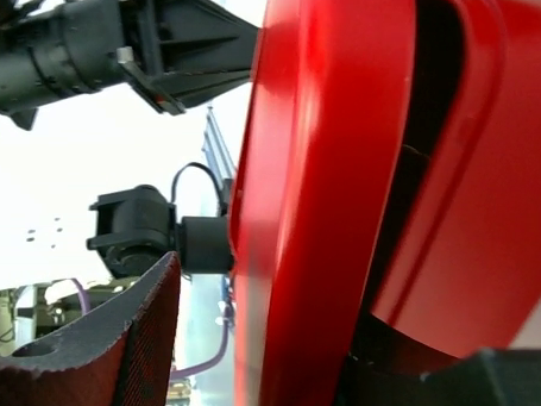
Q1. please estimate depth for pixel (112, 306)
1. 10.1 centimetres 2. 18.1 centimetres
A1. 1

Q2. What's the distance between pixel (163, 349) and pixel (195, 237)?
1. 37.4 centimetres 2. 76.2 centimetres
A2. 1

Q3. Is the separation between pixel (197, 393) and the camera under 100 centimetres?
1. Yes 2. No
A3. 1

